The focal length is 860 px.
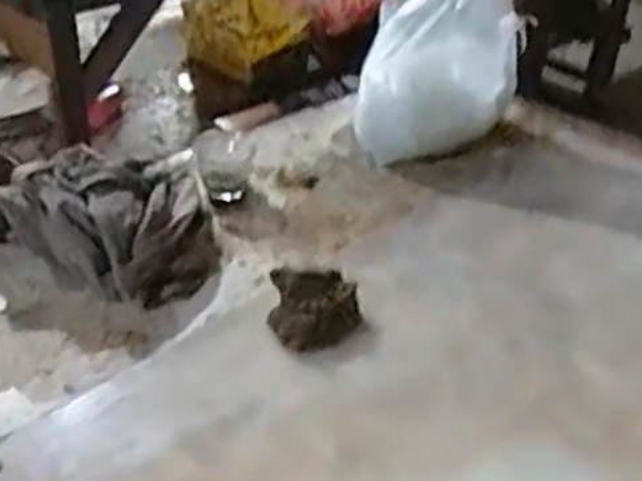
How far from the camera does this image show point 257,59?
272.8 centimetres

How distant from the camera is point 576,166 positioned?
116.0cm

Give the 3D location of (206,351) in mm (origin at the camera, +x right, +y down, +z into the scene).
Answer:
(-115, 111, 859)

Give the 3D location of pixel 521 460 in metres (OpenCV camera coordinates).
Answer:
(0.172, 0.189, 0.746)

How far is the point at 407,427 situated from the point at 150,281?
31.2 centimetres

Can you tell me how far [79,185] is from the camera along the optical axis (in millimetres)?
926

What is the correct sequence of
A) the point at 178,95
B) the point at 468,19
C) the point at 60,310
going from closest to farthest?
the point at 60,310 → the point at 468,19 → the point at 178,95

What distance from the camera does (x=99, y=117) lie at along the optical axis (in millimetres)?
2501

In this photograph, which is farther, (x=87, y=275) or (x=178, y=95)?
(x=178, y=95)

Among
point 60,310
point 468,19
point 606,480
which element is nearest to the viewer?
point 606,480

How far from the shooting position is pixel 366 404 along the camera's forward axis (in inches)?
30.81

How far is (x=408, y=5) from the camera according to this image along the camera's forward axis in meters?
1.15

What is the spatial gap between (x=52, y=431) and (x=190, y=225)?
0.30 m

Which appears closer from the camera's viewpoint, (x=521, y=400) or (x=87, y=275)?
(x=521, y=400)

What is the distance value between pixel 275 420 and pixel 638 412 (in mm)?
335

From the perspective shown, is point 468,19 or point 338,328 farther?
point 468,19

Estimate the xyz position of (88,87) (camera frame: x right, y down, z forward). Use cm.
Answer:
(-55.7, -36.8, 204.6)

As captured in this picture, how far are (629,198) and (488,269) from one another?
260 millimetres

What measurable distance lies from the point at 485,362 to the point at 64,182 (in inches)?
18.78

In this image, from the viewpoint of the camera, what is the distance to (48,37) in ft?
6.09

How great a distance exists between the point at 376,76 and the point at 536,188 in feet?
0.86

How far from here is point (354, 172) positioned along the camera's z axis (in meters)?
1.17

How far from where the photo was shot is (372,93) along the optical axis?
118.4 centimetres
